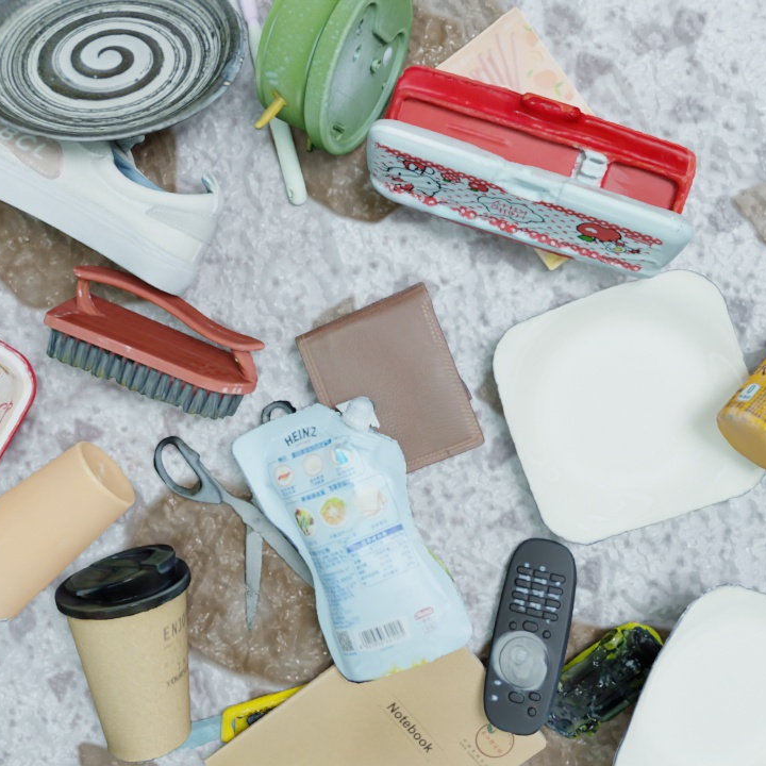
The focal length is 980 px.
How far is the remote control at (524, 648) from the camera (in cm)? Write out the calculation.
Edges: (549, 539), (511, 733)
True size parallel to the image plane ~ 14.0 cm
Apparent size = sqrt((549 - 511)**2 + (733 - 539)**2) = 198 px
Depth = focal length * true size / apparent size = 980 * 14.0 / 198 = 69.3 cm
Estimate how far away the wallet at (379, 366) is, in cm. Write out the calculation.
Edges: (355, 310), (420, 469)
True size parallel to the image plane ~ 12.1 cm
Apparent size = sqrt((420 - 355)**2 + (469 - 310)**2) = 172 px
Depth = focal length * true size / apparent size = 980 * 12.1 / 172 = 68.9 cm
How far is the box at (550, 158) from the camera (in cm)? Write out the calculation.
Edges: (369, 129), (691, 232)
True size parallel to the image plane ~ 20.8 cm
Apparent size = sqrt((691 - 369)**2 + (232 - 129)**2) = 338 px
Depth = focal length * true size / apparent size = 980 * 20.8 / 338 = 60.3 cm
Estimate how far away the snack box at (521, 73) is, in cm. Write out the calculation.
Edges: (455, 51), (566, 260)
True size parallel to the image plane ~ 16.0 cm
Apparent size = sqrt((566 - 455)**2 + (260 - 51)**2) = 237 px
Depth = focal length * true size / apparent size = 980 * 16.0 / 237 = 66.2 cm
